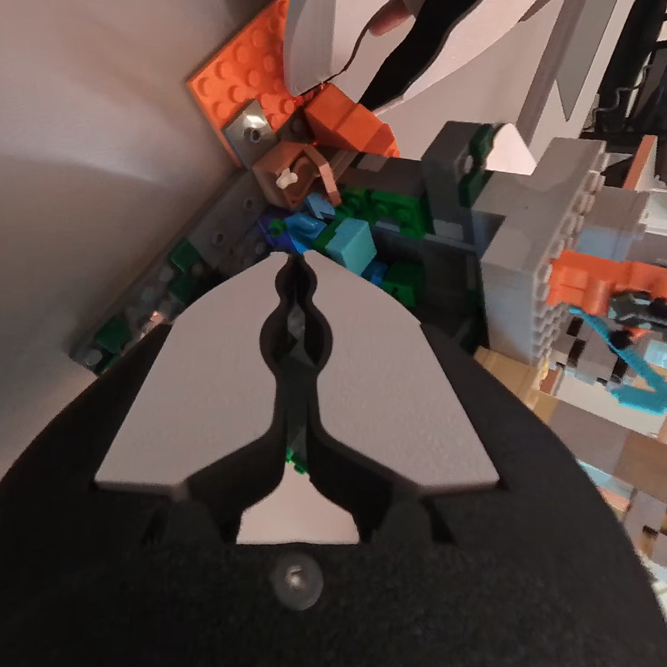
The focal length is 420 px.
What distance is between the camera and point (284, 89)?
0.442ft

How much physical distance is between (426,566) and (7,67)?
0.402 feet

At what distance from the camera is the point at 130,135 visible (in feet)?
0.349

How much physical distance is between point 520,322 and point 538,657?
0.088 metres

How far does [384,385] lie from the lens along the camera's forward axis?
3.27 inches

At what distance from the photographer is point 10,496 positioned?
61 mm

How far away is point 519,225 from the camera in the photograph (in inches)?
4.36

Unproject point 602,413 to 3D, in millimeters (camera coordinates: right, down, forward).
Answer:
(836, 232, 1454)

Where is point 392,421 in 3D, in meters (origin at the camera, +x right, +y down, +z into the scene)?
(0.010, 0.014, 0.077)

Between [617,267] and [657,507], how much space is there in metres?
0.070

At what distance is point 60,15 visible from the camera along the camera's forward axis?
84 mm

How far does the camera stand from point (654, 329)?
0.112 meters

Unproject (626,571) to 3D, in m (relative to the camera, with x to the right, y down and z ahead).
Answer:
(0.037, 0.029, 0.062)

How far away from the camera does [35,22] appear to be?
0.266ft

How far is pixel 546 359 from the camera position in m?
0.149
